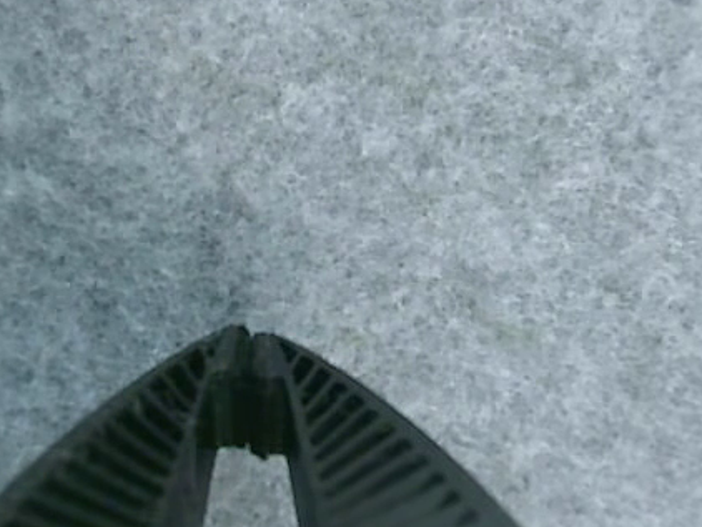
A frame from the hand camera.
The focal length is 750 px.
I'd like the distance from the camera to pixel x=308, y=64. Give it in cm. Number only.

14.0

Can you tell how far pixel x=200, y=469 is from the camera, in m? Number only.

0.103

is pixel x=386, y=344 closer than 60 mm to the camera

no

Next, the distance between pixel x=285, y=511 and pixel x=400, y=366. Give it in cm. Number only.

3.1

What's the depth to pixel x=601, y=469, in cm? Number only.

14.0

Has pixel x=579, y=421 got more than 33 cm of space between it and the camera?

no

